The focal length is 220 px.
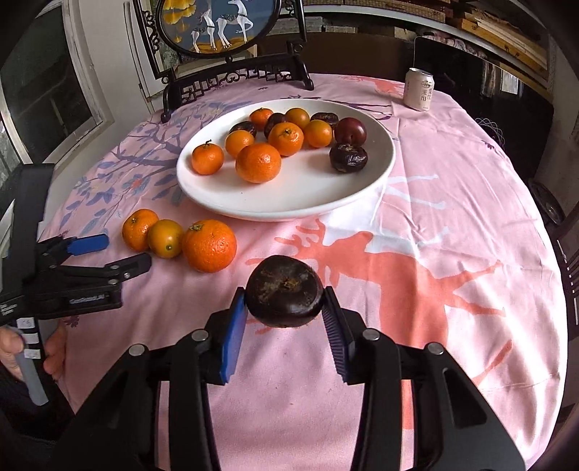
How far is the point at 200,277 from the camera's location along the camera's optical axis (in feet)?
0.577

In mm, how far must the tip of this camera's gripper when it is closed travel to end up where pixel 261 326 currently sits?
38

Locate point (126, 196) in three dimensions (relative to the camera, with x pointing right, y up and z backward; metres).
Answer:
(-0.239, 0.060, -0.265)

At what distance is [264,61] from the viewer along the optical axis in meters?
0.434

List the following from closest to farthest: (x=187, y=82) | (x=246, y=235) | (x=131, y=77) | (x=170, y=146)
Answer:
(x=246, y=235) → (x=170, y=146) → (x=187, y=82) → (x=131, y=77)

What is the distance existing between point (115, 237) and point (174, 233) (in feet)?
0.407

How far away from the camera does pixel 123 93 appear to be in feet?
2.883

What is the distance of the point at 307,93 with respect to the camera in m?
0.419

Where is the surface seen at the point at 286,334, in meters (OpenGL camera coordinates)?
(0.000, -0.067, -0.143)

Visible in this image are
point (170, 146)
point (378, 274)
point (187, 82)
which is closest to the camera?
point (378, 274)

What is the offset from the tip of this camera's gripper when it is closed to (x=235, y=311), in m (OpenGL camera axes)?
(-0.024, 0.003, 0.036)

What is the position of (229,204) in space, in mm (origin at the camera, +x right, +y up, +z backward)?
(-55, 31, -211)

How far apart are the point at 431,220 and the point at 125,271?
280 mm

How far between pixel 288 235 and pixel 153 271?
0.133m

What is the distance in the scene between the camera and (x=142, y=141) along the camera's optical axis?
0.401m

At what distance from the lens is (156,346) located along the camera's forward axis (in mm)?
139

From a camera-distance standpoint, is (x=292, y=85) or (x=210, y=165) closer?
(x=210, y=165)

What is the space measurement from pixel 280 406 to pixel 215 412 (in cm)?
4.5

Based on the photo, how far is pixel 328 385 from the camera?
118mm

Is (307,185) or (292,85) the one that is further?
(292,85)

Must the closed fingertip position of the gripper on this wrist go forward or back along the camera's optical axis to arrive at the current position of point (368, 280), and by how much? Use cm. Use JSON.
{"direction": "forward", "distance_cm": 3.0}

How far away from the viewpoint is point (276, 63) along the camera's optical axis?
44.6cm

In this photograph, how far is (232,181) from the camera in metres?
0.237

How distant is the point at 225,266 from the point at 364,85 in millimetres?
565

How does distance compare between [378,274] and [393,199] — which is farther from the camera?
[393,199]

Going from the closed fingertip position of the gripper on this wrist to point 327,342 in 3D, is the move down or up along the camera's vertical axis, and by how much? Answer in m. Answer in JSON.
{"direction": "down", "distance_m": 0.035}

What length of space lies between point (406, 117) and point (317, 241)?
319 millimetres
